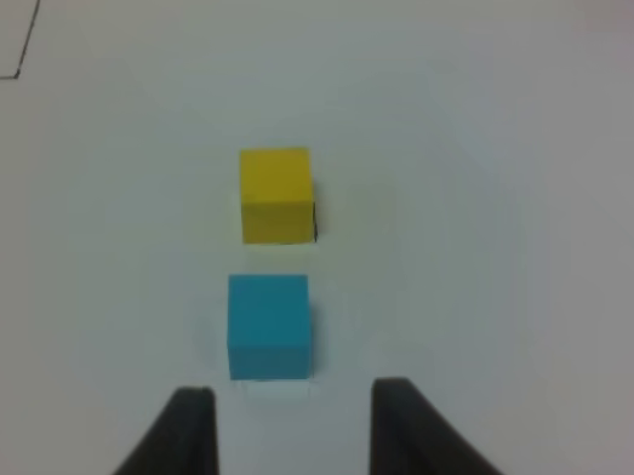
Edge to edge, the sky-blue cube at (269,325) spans 1.6 inches.
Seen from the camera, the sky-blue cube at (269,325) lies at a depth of 14.3 inches.
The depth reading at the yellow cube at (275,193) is 16.2 inches.
